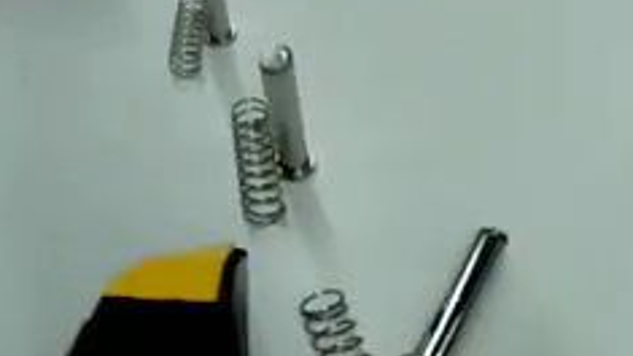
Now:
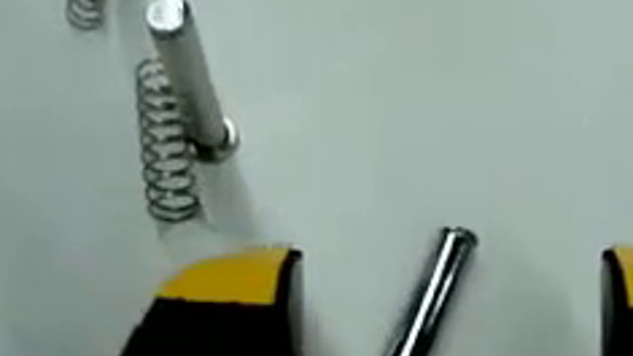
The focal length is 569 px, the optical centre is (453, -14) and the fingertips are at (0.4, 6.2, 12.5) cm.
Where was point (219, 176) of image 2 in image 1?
[300, 191]
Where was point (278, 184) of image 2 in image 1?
[347, 200]
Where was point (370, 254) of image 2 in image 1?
[421, 250]
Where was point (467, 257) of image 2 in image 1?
[499, 252]
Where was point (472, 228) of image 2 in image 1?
[504, 230]
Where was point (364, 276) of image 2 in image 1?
[416, 270]
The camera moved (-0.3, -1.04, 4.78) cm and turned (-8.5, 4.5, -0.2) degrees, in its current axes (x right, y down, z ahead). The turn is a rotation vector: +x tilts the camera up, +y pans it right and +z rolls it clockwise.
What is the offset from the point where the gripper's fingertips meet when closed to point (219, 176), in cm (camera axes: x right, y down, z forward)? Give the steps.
Same point in image 1: (300, 191)
Lens distortion: significant, but it mostly cancels in the depth
Without the rotation = (300, 191) rotated by (8.5, -4.5, 0.2) degrees = (258, 103)
Shift in y = 103 - 176 = -73 px
Pixels from centre = 103 - (-14) = 117 px
Depth = (focal length * move down - pixels from centre * move ahead) / shift = (569 * (-1.04) - 117 * 4.78) / (-73) = (-591.76 - 559.26) / (-73) = -1151.02 / (-73) = 15.8 cm
Right of the camera ≈ -7.2 cm
Down from the camera ≈ 5.9 cm
Offset = (right, down, depth) - fingertips = (-7.2, 5.9, 15.8) - (0.4, 6.2, 12.5) = (-7.6, -0.3, 3.3) cm
Between the fingers? no
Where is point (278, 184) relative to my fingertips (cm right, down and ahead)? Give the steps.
Same point in image 1: (347, 200)
Lens distortion: significant, but it mostly cancels in the depth
Without the rotation = (347, 200) rotated by (8.5, -4.5, 0.2) degrees = (305, 110)
Shift in y = 110 - 184 = -74 px
Pixels from centre = 110 - (-14) = 124 px
Depth = (focal length * move down - pixels from centre * move ahead) / shift = (569 * (-1.04) - 124 * 4.78) / (-74) = (-591.76 - 592.72) / (-74) = -1184.48 / (-74) = 16.0 cm
Right of the camera ≈ -5.3 cm
Down from the camera ≈ 6.0 cm
Offset = (right, down, depth) - fingertips = (-5.3, 6.0, 16.0) - (0.4, 6.2, 12.5) = (-5.7, -0.2, 3.5) cm
Between the fingers? no
